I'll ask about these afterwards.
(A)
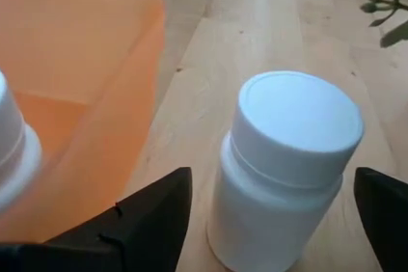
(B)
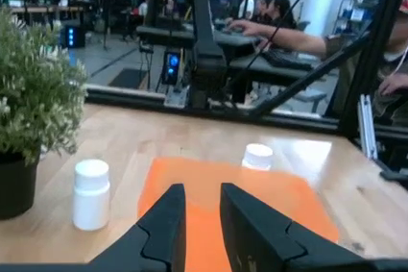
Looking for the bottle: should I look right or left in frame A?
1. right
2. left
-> 1
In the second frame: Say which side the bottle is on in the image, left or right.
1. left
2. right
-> 1
